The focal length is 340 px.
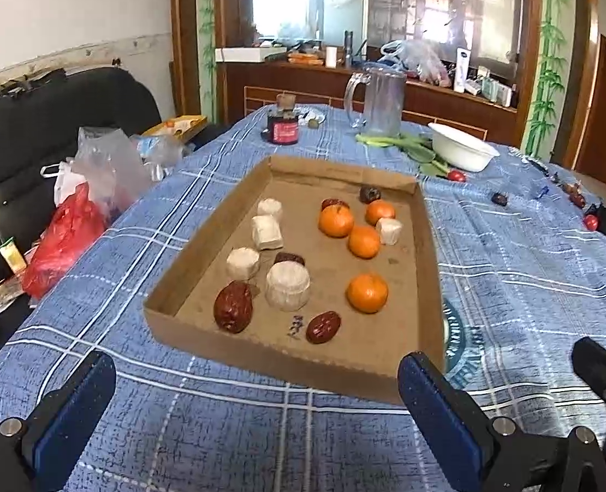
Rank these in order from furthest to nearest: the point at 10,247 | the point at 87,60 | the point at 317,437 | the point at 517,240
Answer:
the point at 87,60
the point at 10,247
the point at 517,240
the point at 317,437

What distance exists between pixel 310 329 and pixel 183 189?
0.267m

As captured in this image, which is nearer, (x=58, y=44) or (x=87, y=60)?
(x=58, y=44)

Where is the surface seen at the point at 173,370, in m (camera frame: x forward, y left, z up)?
(0.205, 0.086, -0.085)

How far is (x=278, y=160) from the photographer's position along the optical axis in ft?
1.439

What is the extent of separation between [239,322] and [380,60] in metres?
1.334

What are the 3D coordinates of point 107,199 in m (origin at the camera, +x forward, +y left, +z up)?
(0.733, 0.485, 0.120)

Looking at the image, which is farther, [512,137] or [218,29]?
[218,29]

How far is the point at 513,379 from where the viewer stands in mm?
213

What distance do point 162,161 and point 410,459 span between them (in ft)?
3.512

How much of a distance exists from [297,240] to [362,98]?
967mm

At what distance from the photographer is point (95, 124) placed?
3.258 ft

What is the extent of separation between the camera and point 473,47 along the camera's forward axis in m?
1.020

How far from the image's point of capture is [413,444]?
0.173 metres

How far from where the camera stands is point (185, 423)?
6.67 inches

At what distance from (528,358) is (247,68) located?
4.437 feet

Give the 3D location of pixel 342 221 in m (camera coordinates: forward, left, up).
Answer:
(0.337, -0.040, 0.025)

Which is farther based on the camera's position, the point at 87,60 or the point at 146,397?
the point at 87,60

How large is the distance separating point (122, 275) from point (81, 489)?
7.44 inches

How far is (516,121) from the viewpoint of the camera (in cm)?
97.4

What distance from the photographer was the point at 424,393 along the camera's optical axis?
86 mm

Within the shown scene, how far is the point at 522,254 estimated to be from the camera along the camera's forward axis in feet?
1.202

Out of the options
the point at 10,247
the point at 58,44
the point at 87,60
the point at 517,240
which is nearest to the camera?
the point at 517,240
